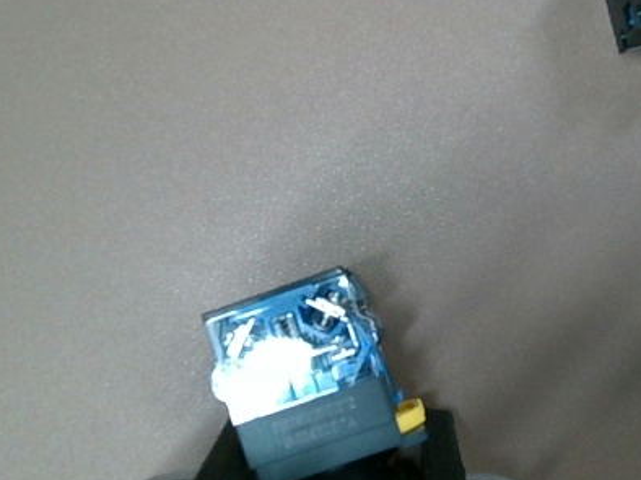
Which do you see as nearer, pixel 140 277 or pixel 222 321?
pixel 222 321

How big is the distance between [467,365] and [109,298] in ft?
0.308

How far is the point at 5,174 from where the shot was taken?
0.177 meters

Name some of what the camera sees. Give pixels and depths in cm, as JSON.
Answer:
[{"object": "red button", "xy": [311, 379], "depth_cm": 13.2}]

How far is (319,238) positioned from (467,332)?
0.044 metres

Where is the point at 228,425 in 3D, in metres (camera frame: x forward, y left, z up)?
(0.153, 0.021, -0.043)

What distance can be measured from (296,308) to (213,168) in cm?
5.2

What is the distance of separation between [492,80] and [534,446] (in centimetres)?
9.3

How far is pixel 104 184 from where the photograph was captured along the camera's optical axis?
0.172 m

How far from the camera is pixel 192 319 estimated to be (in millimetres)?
167

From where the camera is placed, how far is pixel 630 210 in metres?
0.152

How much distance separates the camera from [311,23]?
6.56 inches

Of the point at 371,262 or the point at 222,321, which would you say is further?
the point at 371,262

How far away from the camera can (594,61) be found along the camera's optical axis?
0.155m

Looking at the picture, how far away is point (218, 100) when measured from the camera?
0.169 m

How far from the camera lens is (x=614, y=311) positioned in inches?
5.97

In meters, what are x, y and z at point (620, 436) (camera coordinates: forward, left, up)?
(0.150, -0.073, -0.048)
